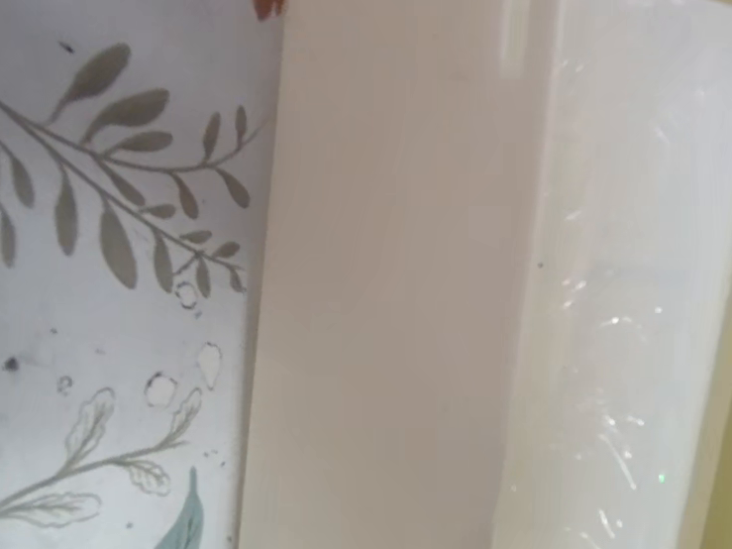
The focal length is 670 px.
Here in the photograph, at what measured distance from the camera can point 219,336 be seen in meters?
0.138

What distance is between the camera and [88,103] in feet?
0.383

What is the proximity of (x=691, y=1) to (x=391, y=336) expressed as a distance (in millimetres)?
62

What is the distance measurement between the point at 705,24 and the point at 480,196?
0.123 ft

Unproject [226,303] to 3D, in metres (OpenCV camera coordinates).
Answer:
(-0.030, 0.006, 0.139)

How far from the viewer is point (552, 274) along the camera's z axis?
98 mm

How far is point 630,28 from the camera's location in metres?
0.096

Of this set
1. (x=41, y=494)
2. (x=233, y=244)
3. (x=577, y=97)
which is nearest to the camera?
(x=577, y=97)

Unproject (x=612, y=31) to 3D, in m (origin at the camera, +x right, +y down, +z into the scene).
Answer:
(0.033, -0.030, 0.095)

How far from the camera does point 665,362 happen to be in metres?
0.102

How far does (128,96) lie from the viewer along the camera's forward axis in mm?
121

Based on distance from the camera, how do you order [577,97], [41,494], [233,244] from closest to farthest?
[577,97]
[41,494]
[233,244]

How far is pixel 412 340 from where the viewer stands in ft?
0.357

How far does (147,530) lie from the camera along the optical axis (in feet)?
0.428

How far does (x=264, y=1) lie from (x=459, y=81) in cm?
5.6

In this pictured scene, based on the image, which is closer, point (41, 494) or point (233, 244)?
point (41, 494)

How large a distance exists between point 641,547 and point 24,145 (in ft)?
0.388

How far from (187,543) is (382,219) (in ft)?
0.258

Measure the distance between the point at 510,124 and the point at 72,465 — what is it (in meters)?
0.094

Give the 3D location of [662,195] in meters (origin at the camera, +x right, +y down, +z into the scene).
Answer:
(0.042, -0.010, 0.099)

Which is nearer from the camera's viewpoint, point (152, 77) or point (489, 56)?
point (489, 56)

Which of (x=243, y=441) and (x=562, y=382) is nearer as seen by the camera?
(x=562, y=382)

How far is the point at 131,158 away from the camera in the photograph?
122mm
